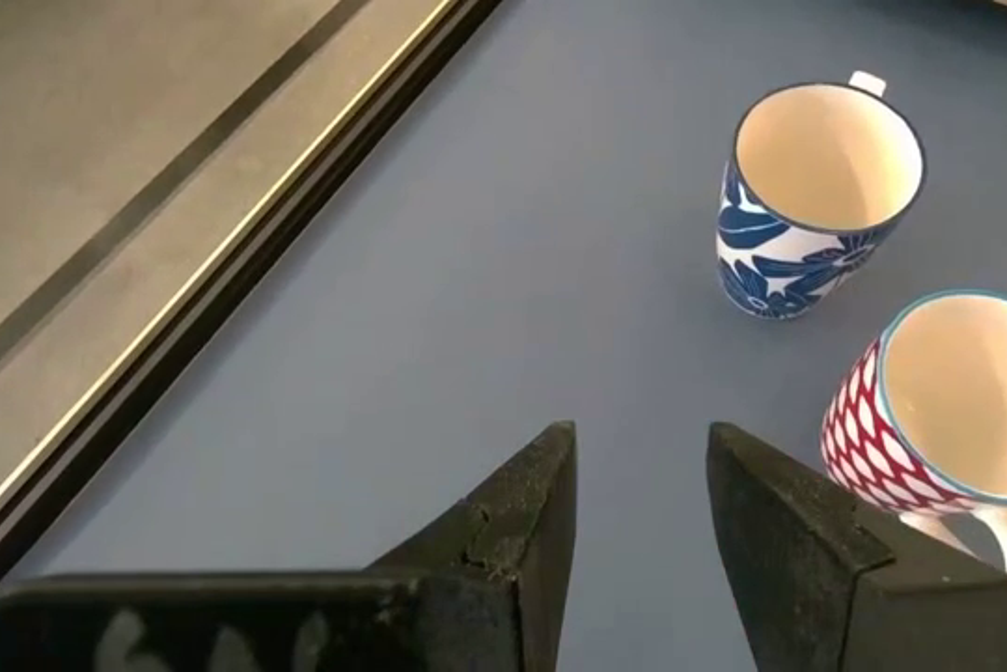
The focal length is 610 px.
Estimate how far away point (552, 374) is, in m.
0.342
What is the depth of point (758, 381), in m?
0.336
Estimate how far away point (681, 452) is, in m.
0.323
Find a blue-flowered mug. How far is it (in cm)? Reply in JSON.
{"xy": [821, 187], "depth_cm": 30.2}
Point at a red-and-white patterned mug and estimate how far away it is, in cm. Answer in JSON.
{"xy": [966, 430], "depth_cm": 28.4}
